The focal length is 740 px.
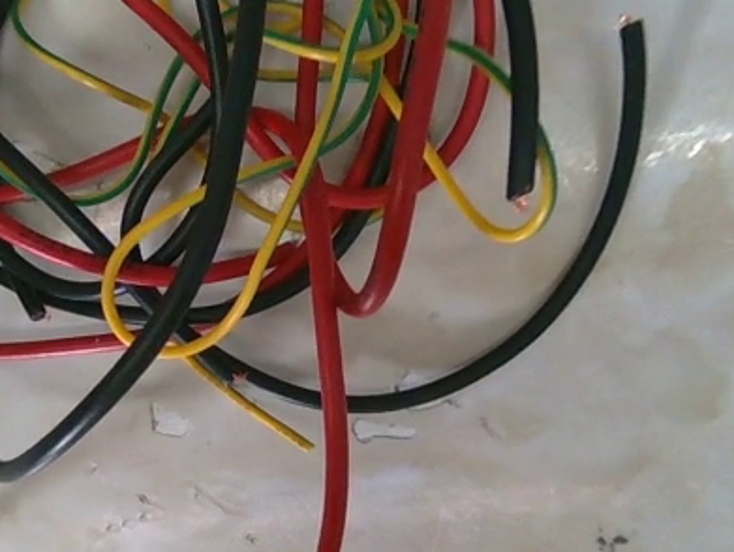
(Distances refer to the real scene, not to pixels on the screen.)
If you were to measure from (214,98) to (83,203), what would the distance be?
1.30 inches

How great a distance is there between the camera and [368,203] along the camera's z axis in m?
0.120

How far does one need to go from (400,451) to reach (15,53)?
0.326 feet

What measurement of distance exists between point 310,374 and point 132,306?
3.4cm

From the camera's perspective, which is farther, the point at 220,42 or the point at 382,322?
the point at 382,322

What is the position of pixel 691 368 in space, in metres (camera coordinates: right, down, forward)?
(0.054, 0.016, 0.128)

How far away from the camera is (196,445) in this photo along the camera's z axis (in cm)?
13.6

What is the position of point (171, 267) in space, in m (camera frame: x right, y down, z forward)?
(-0.032, -0.001, 0.120)

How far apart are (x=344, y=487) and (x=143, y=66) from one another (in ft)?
0.261

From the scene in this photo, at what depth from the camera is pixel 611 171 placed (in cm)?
12.4

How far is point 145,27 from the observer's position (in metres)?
0.126

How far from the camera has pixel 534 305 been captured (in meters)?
0.128

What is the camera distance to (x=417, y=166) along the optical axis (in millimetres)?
110

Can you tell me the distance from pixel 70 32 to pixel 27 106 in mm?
15

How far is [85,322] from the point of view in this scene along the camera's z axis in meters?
0.134

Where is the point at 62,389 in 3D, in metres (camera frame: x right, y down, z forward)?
(-0.059, 0.022, 0.136)

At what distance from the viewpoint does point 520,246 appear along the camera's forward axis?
12.7 centimetres

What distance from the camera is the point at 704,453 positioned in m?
0.130
